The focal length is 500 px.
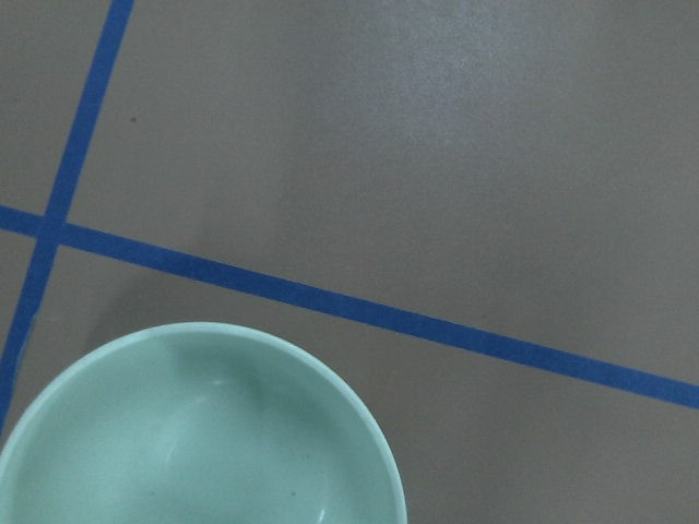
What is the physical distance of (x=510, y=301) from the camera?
0.223 meters

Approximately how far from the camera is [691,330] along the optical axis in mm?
224

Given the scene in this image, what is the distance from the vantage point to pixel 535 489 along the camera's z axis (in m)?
0.221

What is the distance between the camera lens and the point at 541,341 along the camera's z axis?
222 mm

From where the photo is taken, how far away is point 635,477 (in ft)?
0.726

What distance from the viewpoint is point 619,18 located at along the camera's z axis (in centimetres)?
22.7

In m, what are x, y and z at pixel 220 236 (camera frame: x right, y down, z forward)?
(-0.057, -0.010, 0.221)

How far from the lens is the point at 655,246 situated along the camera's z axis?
0.224 meters

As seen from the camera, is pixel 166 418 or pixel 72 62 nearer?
pixel 166 418

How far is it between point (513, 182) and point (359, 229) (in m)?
0.072

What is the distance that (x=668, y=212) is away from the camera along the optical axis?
22.5 centimetres

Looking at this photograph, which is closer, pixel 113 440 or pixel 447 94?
pixel 113 440

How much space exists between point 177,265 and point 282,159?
6.5 centimetres

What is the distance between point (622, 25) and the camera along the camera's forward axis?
227mm

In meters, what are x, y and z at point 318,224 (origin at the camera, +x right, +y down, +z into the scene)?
(-0.014, -0.016, 0.222)

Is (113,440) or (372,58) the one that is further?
(372,58)

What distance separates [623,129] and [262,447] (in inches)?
8.23

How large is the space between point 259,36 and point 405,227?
0.107m

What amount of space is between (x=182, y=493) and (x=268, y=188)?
13.2 centimetres

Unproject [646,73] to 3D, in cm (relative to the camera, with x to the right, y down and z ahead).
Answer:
(13.4, -8.4, 22.7)

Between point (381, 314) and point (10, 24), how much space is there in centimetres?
21.1
